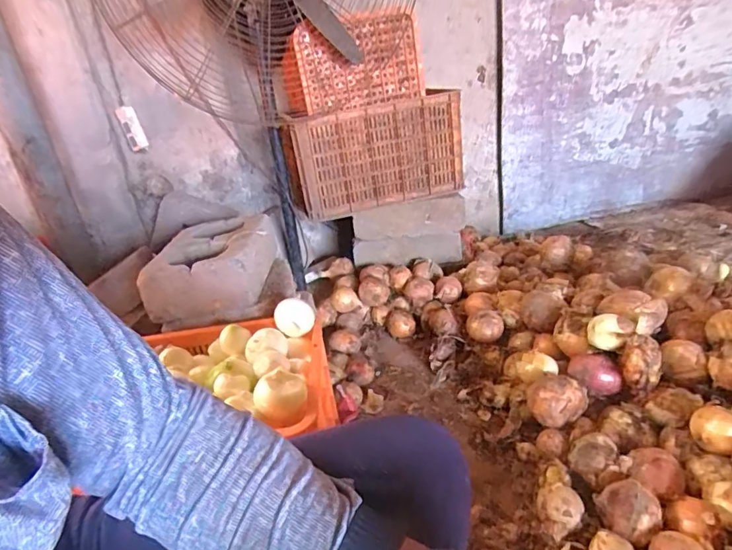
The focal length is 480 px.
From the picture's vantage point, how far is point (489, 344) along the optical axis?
124.4 cm

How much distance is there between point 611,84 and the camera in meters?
1.793

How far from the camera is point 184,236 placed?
4.020ft

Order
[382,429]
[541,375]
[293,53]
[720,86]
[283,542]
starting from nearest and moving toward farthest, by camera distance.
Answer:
[283,542]
[382,429]
[541,375]
[293,53]
[720,86]

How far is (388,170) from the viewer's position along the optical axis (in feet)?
4.718

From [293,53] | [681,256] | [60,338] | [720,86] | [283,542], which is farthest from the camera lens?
[720,86]

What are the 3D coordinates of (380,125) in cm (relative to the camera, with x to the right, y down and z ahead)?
(4.3, -43.4, 138.4)

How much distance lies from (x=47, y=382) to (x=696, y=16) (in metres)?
2.252

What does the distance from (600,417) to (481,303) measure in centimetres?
45.7

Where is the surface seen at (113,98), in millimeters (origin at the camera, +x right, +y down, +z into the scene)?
(-789, -549, 1490)

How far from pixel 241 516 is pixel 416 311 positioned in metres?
1.168

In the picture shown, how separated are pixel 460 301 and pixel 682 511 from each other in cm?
73.3

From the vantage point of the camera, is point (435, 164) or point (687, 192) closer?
point (435, 164)

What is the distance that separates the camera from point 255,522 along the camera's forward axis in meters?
0.311

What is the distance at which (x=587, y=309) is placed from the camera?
113.3cm

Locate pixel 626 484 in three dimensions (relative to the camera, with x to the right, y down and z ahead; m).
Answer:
(0.430, 0.346, 0.787)

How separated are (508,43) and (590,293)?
0.972m

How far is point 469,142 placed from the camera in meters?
1.837

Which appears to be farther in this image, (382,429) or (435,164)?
(435,164)

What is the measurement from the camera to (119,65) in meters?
1.443

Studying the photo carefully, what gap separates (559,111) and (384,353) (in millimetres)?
1170

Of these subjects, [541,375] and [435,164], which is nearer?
[541,375]

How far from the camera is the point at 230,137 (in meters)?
1.583
